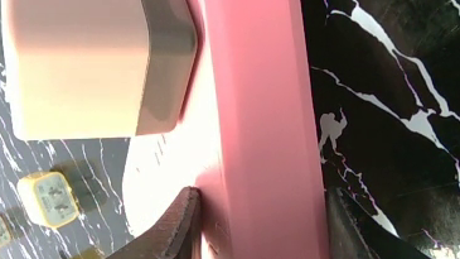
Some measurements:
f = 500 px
What's the straight-line gap from fingertip to the beige plug seen at (95, 57)?
A. 0.03 m
B. 0.06 m
-> B
